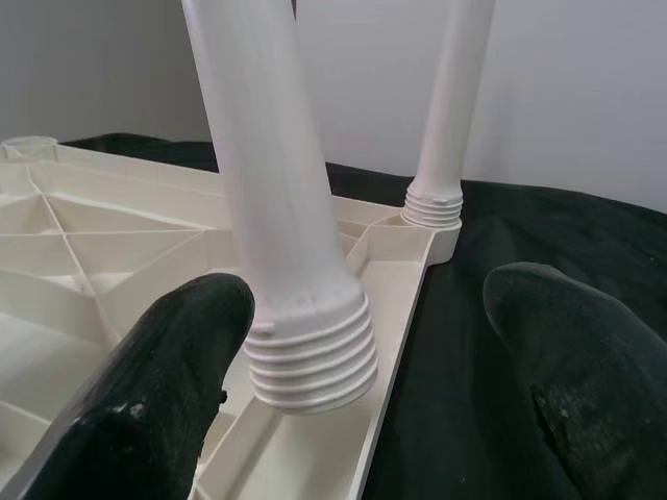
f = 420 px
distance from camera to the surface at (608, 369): 2.4 in
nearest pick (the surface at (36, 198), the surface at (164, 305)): the surface at (164, 305)
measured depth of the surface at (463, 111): 13.7 in
